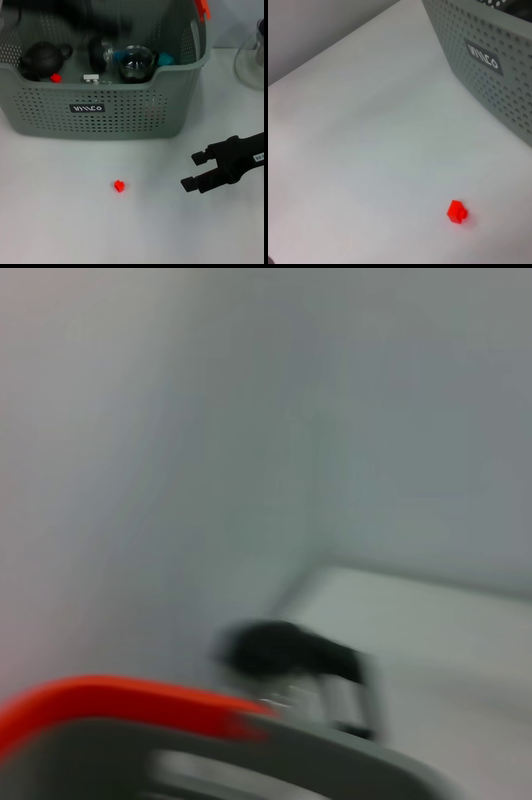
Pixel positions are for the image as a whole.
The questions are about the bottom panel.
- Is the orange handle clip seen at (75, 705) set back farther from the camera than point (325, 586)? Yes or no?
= no
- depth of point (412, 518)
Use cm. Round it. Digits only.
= 84
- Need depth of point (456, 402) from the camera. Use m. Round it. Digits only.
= 0.77
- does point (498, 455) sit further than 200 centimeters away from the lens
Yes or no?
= no
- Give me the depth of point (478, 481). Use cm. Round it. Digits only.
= 79
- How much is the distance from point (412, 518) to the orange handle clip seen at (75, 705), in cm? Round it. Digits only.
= 56
